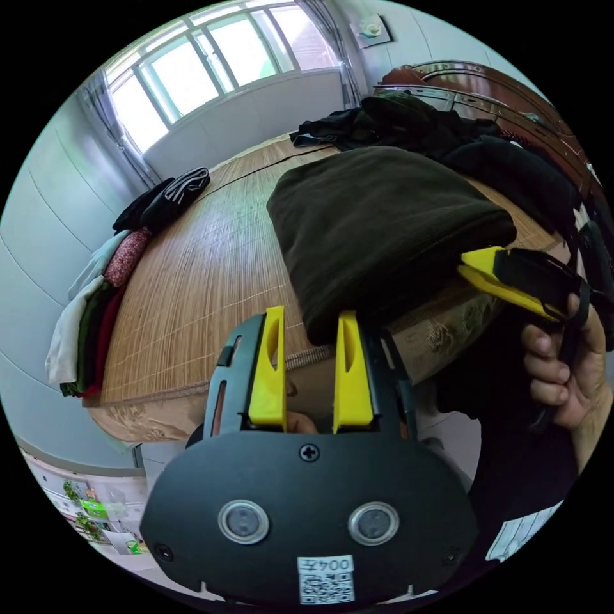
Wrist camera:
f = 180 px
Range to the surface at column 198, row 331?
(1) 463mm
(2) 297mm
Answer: 2
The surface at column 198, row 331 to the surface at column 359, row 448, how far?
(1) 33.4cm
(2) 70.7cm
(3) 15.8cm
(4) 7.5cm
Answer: 1
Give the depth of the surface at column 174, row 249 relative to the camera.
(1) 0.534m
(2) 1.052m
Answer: 1
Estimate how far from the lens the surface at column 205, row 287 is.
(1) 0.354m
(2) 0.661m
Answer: 1
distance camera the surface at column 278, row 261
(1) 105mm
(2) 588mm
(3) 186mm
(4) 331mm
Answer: 4
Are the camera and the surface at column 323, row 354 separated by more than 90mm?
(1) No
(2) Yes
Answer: 2
